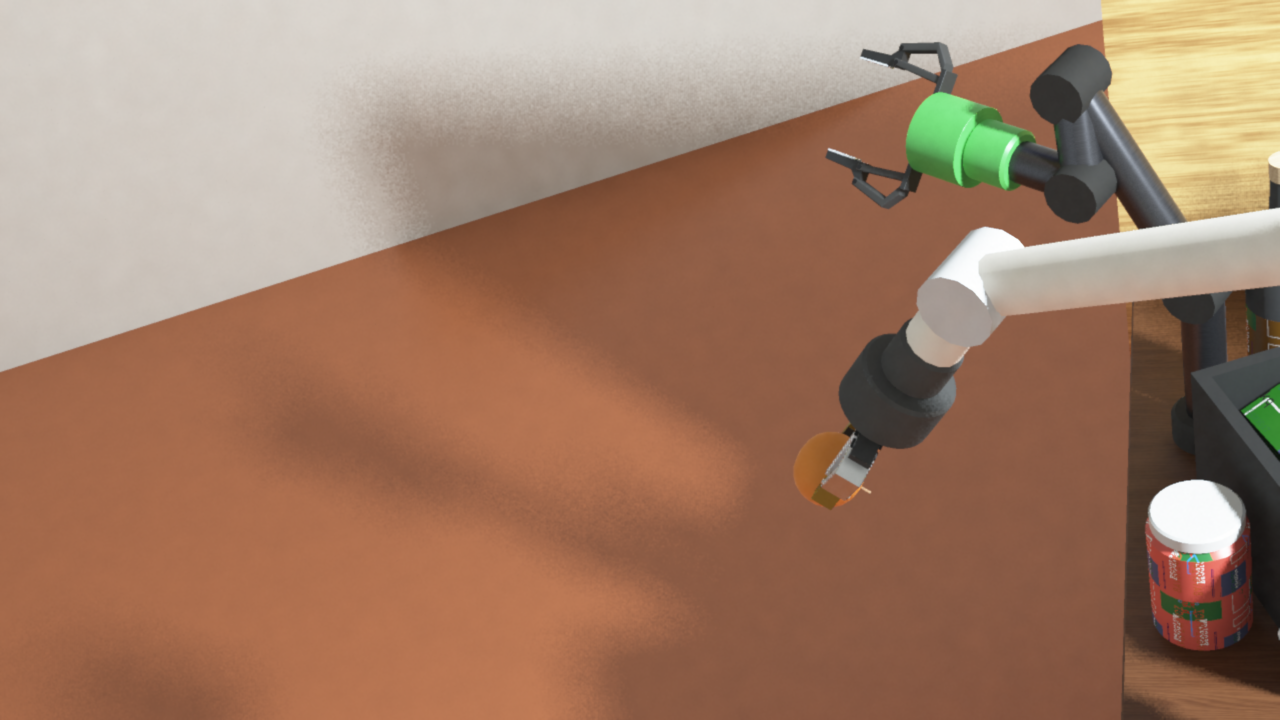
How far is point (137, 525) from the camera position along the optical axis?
3.290 m

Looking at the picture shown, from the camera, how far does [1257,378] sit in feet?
4.935

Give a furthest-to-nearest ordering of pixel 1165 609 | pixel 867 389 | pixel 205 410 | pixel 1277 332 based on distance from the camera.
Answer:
pixel 205 410 > pixel 1277 332 > pixel 1165 609 > pixel 867 389

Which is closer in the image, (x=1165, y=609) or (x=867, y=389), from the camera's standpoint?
(x=867, y=389)

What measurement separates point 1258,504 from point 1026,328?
1.725 meters

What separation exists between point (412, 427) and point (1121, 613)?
1431mm

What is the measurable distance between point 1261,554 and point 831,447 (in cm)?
37.9

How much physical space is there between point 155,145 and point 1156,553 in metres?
2.758

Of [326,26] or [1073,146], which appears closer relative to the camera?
[1073,146]

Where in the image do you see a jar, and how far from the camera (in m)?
[1200,565], 1.406 m

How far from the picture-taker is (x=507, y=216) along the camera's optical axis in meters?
3.915

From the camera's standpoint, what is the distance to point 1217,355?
160.2cm

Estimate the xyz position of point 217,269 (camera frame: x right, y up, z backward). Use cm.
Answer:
(-95.7, 20.5, -386.5)

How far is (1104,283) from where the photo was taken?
1.165 metres

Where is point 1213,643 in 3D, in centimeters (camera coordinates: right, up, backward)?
(49.0, -24.2, -145.8)

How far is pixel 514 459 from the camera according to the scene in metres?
3.180

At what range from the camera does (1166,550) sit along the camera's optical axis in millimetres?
1419

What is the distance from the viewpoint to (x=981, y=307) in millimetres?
1255
